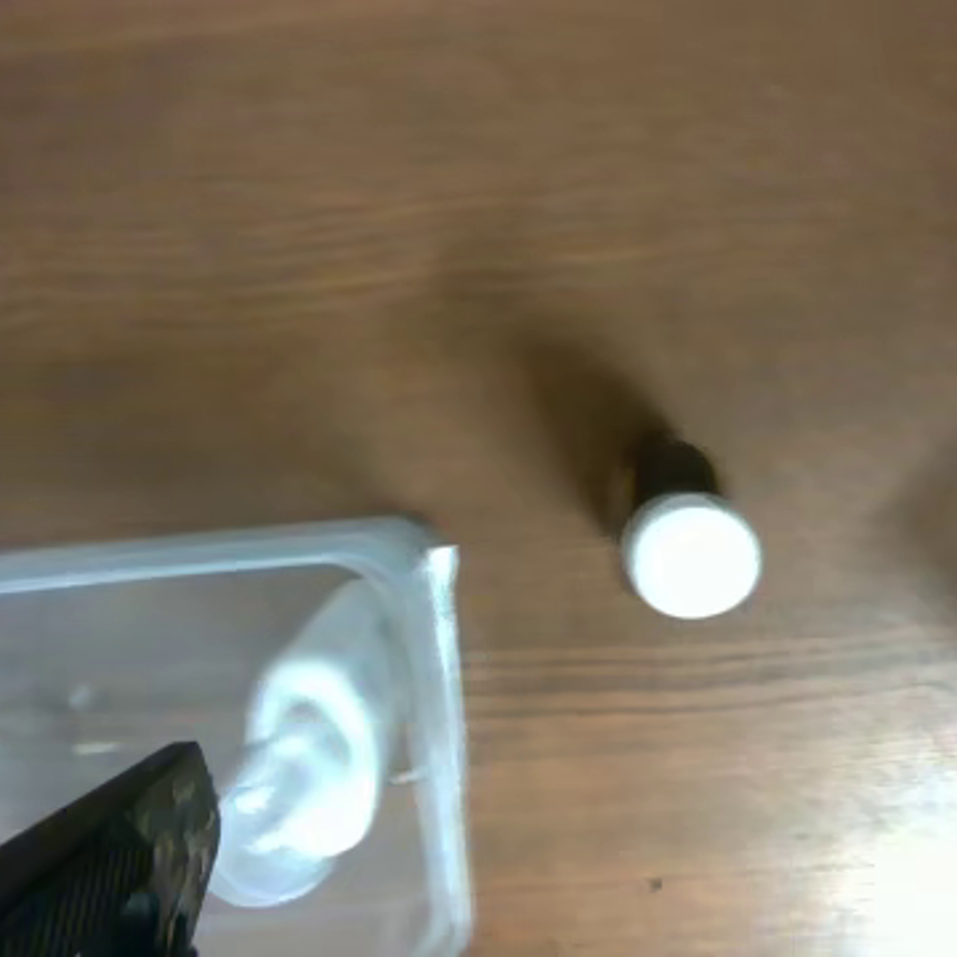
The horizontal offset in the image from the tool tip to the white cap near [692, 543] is 30 millimetres right.
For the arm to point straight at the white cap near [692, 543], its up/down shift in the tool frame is 35 millimetres down.
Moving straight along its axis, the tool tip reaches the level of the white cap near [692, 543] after 120 millimetres.
